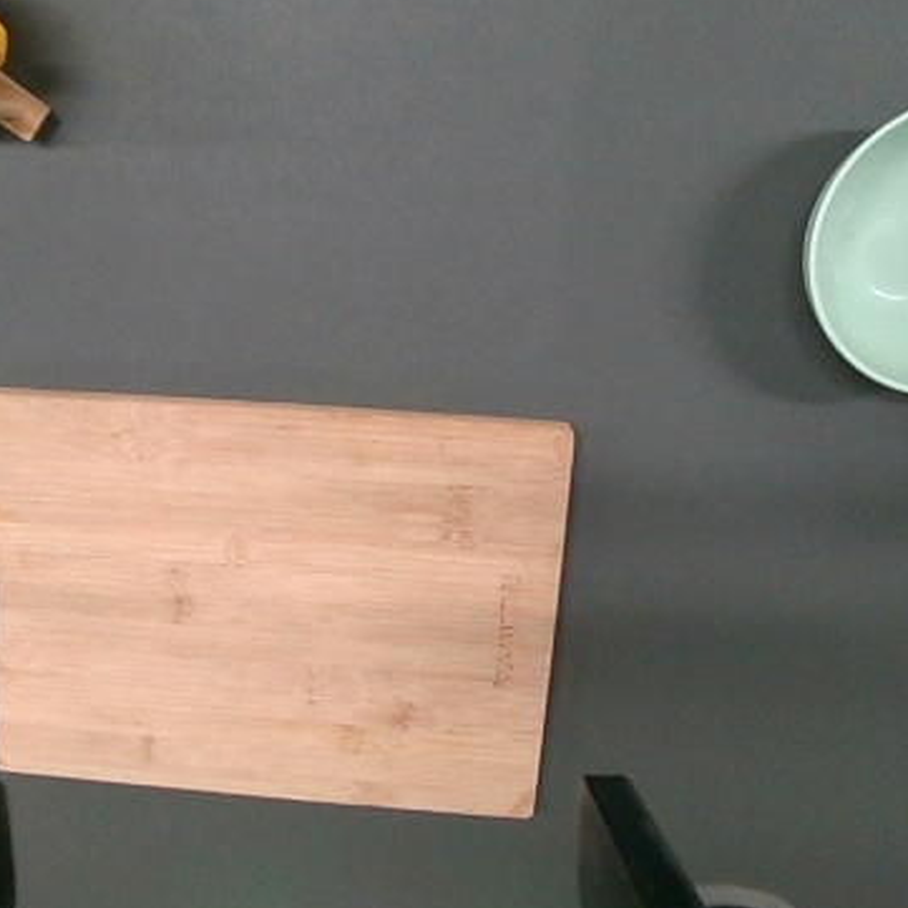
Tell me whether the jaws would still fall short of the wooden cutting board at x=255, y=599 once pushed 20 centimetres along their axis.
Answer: Yes
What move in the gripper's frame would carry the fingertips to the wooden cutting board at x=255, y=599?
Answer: Left: 4.9 centimetres, then down: 4.3 centimetres, then forward: 38.5 centimetres
